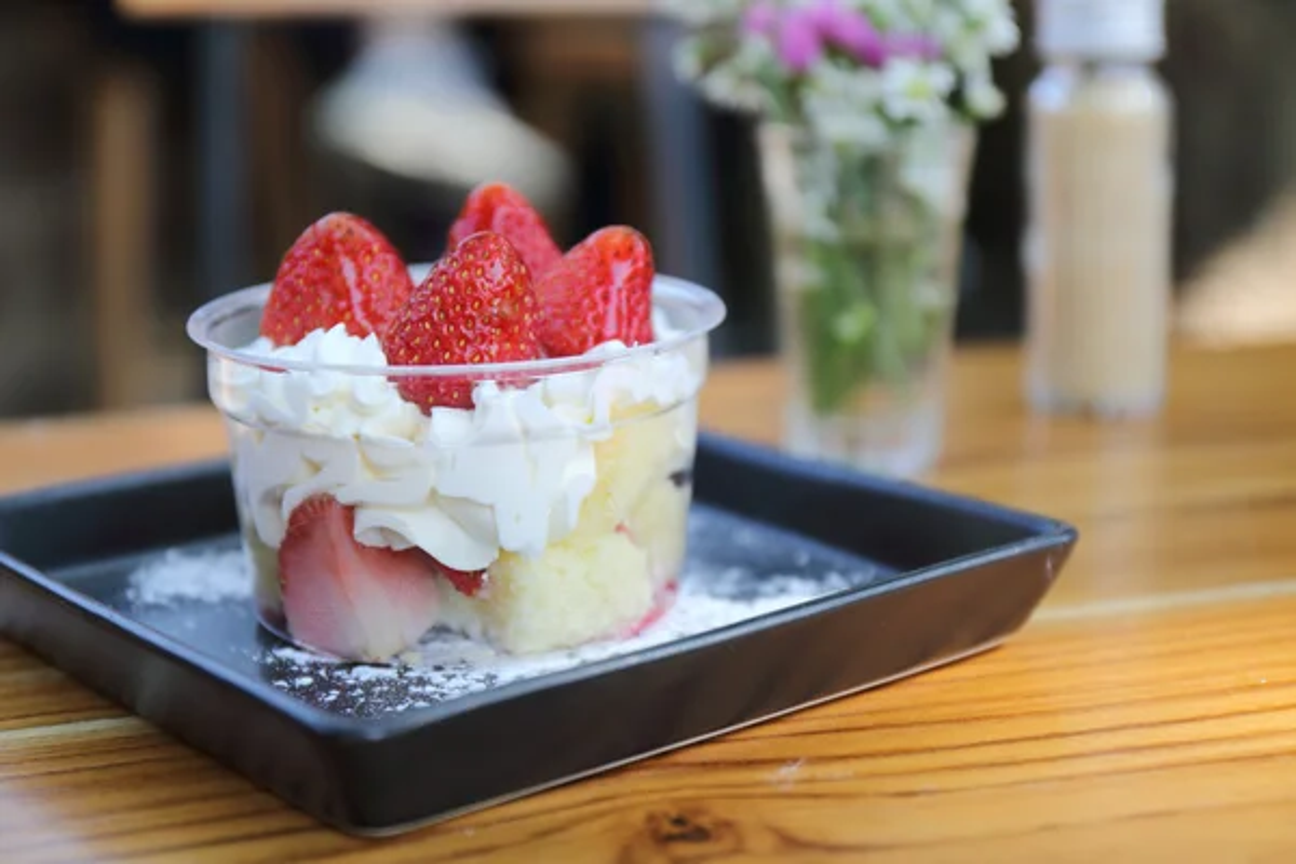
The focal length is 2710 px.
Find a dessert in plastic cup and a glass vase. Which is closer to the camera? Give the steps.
Dessert in plastic cup: at (461, 435), depth ≈ 51.4 cm
Glass vase: at (867, 288), depth ≈ 70.2 cm
Compare the depths: 51.4 < 70.2
Closer to the camera: dessert in plastic cup
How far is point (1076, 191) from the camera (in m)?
0.77
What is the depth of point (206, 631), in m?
0.56
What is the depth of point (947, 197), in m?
0.70
